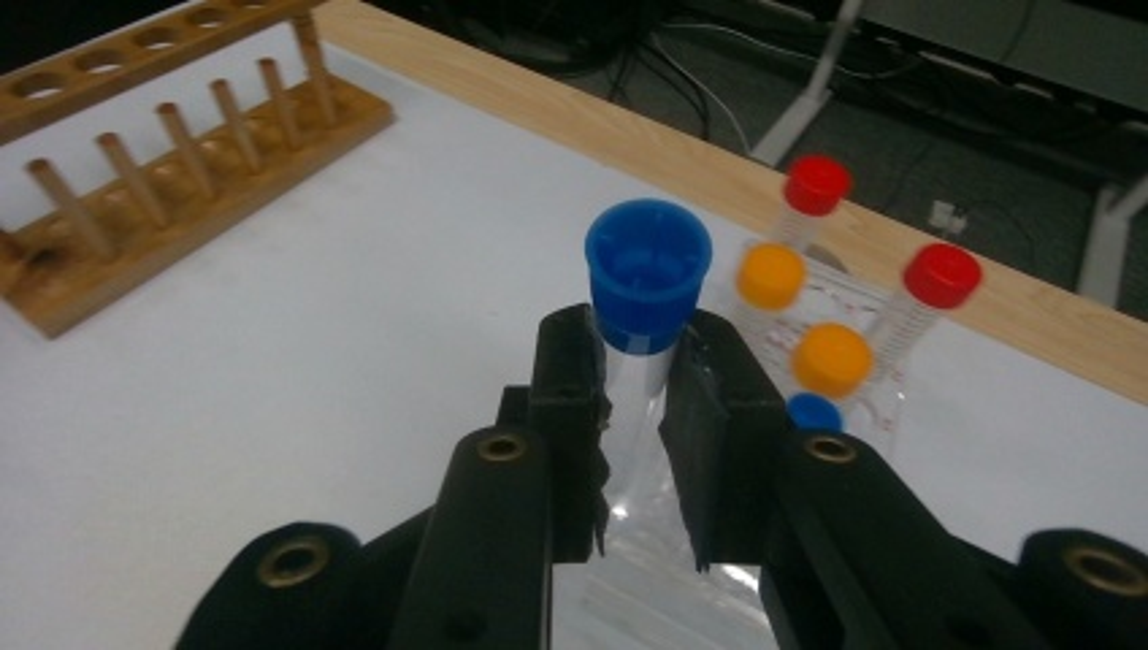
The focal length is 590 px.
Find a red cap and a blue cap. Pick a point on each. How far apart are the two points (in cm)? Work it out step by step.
Red cap: pixel (943, 272), depth ≈ 18.3 cm
Blue cap: pixel (648, 236), depth ≈ 7.2 cm
Gap in the image plane ≈ 10.7 cm
Depth gap = 18.3 − 7.2 = 11.1 cm
Total distance = √(gap in the image plane² + depth gap²) = √(10.7² + 11.1²) = 15.4 cm
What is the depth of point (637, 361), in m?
0.086
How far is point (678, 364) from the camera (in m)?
0.090
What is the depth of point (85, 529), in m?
0.239
